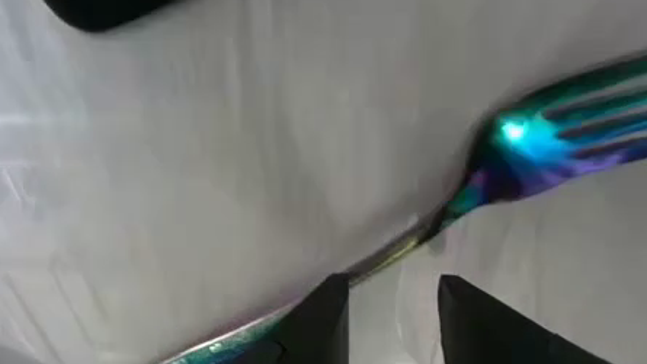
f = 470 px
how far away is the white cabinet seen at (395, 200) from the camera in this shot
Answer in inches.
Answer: Not in view.
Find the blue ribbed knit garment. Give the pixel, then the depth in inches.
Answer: No blue ribbed knit garment visible.
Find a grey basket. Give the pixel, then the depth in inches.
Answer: Not found.
